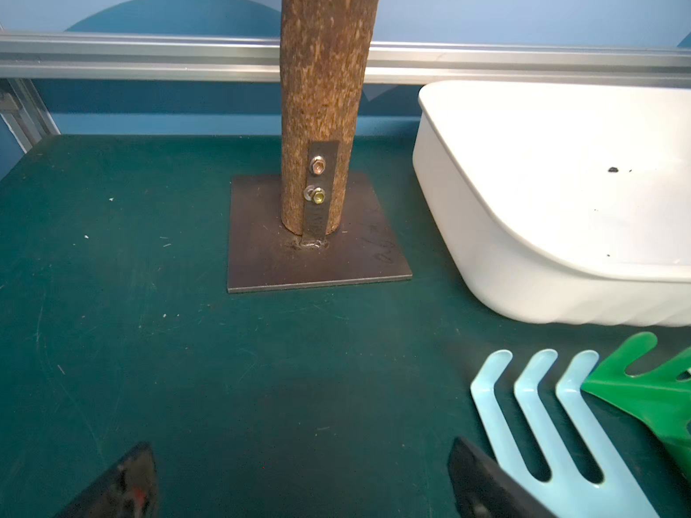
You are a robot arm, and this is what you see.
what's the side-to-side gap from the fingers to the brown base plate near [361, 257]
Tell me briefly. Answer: Just about 47 mm to the right.
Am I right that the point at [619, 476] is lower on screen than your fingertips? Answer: Yes.
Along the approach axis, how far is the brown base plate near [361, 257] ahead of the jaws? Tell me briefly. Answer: Approx. 152 mm.
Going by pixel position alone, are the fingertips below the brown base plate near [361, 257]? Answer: Yes.
